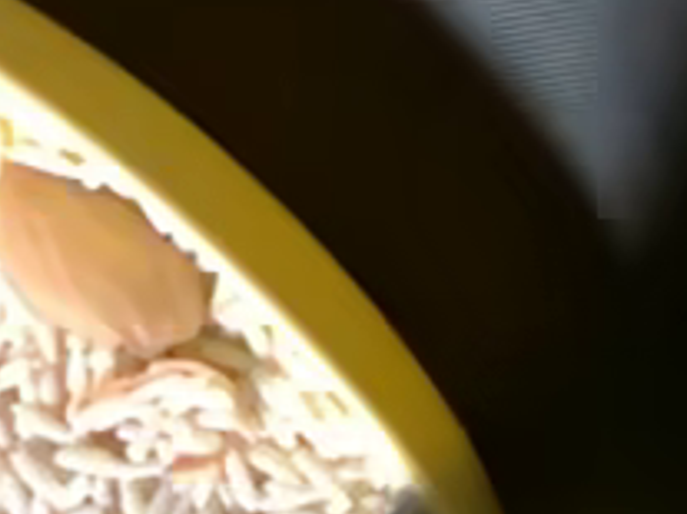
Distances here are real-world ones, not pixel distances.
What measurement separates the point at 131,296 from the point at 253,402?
0.051ft

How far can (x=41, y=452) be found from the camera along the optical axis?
0.397 feet

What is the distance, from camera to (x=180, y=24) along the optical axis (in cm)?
10.3

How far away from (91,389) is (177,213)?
0.078 ft

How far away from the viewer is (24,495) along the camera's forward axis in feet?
0.407

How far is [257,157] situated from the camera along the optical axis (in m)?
0.107

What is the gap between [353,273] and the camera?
10.9cm

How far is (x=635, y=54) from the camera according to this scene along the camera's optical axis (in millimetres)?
83

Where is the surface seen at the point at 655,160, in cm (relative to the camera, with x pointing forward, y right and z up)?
(8.8, 2.6, 0.8)

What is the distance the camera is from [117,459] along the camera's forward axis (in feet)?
0.388

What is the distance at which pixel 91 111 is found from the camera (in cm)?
10.4

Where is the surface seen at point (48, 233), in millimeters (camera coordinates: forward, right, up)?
(111, -27, 3)

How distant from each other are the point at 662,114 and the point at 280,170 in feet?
0.126

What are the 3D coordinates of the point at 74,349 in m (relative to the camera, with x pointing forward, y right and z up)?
(0.115, -0.025, -0.009)

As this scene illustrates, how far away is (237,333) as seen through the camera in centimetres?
10.8
